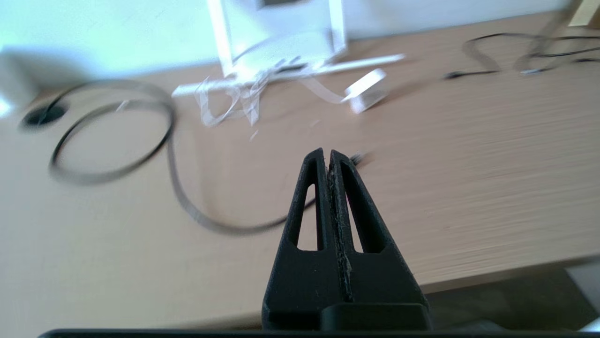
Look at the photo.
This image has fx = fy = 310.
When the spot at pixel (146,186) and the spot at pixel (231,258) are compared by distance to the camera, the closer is the spot at pixel (231,258).
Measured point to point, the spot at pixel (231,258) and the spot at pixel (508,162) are 41.2 cm apart.
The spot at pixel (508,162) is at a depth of 43.9 cm.
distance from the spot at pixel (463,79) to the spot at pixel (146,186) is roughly 58.4 cm
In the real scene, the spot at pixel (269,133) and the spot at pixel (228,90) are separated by 15.5 cm, point to point.
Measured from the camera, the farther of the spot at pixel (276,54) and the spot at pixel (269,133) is the spot at pixel (276,54).
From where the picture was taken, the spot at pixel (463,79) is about 56.6 cm away.
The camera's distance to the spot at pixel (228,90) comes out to 59.6 cm.
